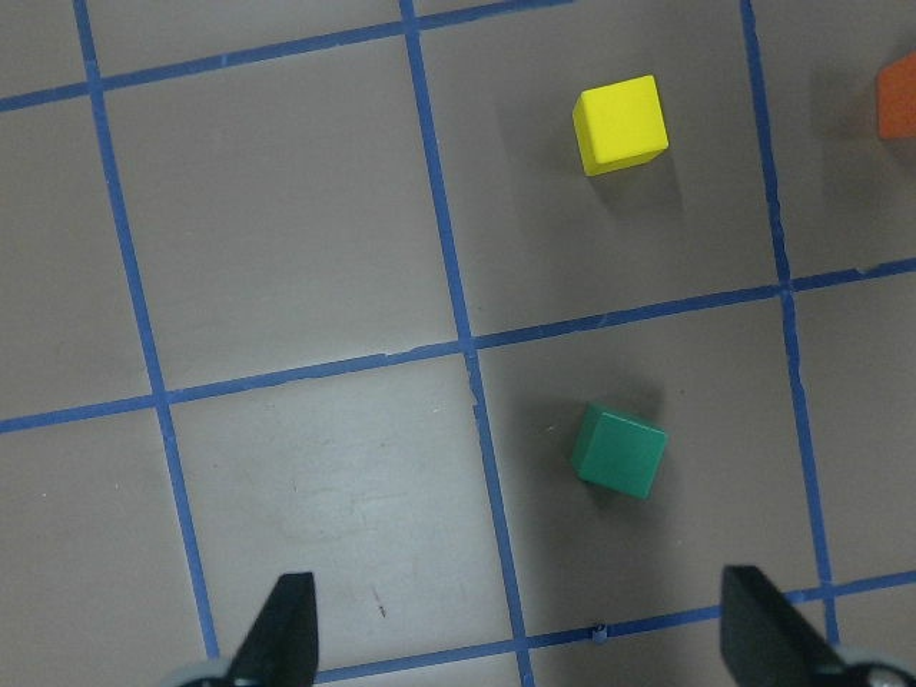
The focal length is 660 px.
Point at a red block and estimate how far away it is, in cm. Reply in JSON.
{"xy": [892, 125], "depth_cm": 47.3}
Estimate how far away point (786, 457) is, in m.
0.507
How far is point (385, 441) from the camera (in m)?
0.510
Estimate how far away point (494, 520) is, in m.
0.513
